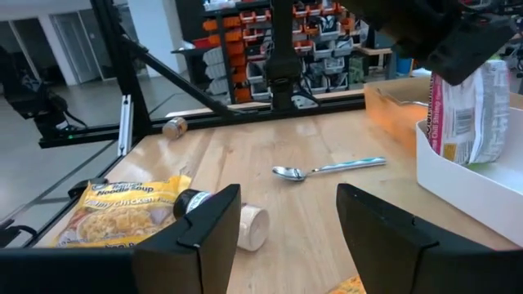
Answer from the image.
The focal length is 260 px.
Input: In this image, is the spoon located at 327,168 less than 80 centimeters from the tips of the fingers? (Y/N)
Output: Y
